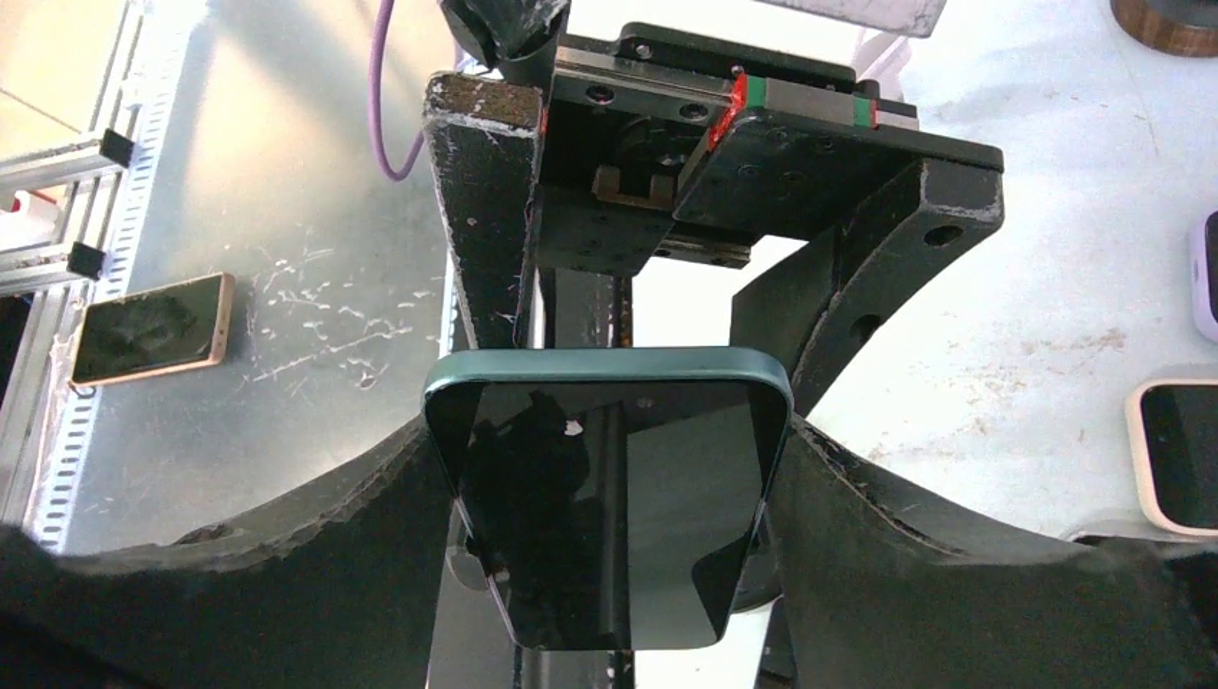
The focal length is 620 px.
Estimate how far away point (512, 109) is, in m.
0.110
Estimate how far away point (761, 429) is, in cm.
12.1
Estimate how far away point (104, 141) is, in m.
0.595
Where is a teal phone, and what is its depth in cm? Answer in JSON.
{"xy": [611, 445], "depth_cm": 12.3}
